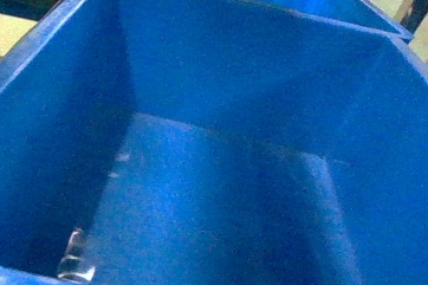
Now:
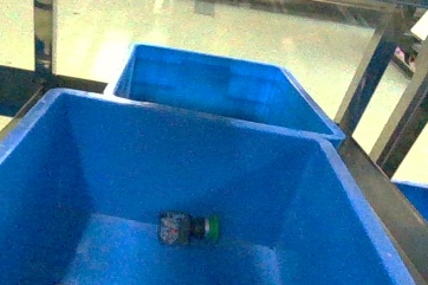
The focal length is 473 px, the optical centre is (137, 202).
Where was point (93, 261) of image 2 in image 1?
[140, 157]
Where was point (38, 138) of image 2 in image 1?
[89, 15]
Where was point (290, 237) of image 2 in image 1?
[345, 142]
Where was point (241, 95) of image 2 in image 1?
[286, 4]
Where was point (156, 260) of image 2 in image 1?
[203, 161]
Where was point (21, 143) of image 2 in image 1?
[76, 13]
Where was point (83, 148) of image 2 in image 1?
[130, 38]
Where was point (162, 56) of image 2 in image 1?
out of view
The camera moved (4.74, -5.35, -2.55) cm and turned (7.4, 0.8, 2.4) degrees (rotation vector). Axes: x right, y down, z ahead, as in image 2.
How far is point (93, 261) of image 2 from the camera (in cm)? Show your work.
Same point in image 1: (140, 157)
Lens distortion: small
Without the rotation = (140, 157) rotated by (-7.4, -0.8, -2.4) degrees = (133, 218)
Shift in y = 218 − 261 = -43 px
Pixels from centre = 218 − 202 = 16 px
Depth = (focal length × move down − pixels from centre × move ahead) ÷ shift = (473 × (-5.35) − 16 × (-2.55)) ÷ (-43) = (-2530.55 − (-40.8)) ÷ (-43) = -2489.75 ÷ (-43) = 57.9 cm
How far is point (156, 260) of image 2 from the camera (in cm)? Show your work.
Same point in image 1: (203, 161)
Lens distortion: small
Without the rotation = (203, 161) rotated by (-7.4, -0.8, -2.4) degrees = (196, 220)
Shift in x = 196 − 156 = 40 px
Pixels from centre = 196 − 137 = 59 px
Depth = (focal length × move right − pixels from centre × move ahead) ÷ shift = (473 × 4.74 − 59 × (-2.55)) ÷ 40 = (2242.02 − (-150.45)) ÷ 40 = 2392.47 ÷ 40 = 59.8 cm
